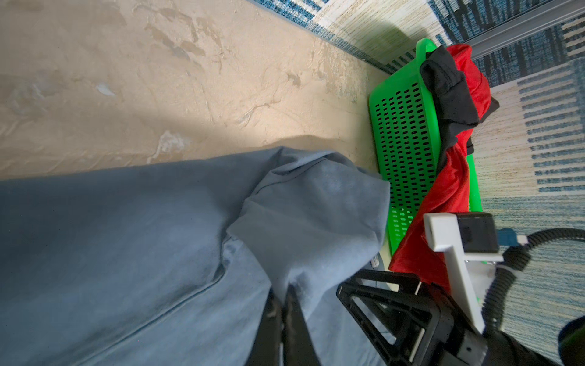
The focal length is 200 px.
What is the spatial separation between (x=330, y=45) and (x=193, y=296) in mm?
340

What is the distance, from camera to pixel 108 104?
0.130 metres

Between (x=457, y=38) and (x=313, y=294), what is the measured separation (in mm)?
564

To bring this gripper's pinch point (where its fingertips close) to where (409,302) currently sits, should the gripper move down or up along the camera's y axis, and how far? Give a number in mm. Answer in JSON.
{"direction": "down", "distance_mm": 46}

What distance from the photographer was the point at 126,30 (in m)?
0.142

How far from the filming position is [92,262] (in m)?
0.112

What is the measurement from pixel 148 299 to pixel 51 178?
0.083 metres

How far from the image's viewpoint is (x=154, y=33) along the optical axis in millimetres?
154

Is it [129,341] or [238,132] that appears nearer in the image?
[129,341]

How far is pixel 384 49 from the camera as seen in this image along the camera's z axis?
0.407 meters

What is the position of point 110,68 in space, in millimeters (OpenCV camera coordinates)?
(-112, -67, 133)

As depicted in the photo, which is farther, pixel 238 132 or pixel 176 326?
pixel 238 132

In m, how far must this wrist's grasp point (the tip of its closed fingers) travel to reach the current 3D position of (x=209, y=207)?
0.089

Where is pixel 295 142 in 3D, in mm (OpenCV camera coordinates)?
(16, -37, 236)

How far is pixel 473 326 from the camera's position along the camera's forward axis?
0.514ft

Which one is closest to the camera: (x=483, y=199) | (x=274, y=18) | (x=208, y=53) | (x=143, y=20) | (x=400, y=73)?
(x=143, y=20)

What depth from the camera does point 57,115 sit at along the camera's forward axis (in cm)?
11.5

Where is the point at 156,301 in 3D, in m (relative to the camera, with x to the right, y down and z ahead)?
(-0.079, 0.073, 0.128)

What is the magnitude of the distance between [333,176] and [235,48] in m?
0.151

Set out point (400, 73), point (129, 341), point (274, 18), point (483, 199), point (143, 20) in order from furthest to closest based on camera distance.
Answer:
point (483, 199) > point (400, 73) > point (274, 18) > point (143, 20) > point (129, 341)

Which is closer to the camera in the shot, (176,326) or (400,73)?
(176,326)

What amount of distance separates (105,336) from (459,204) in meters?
0.344

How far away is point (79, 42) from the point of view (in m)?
0.125

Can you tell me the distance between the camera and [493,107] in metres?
0.403

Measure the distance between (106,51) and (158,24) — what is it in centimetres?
4.5

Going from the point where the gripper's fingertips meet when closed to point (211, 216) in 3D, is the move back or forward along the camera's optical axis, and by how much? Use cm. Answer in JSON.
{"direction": "forward", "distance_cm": 6.3}

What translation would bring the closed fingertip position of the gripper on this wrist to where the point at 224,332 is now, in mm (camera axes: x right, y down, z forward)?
(-43, 59, 61)
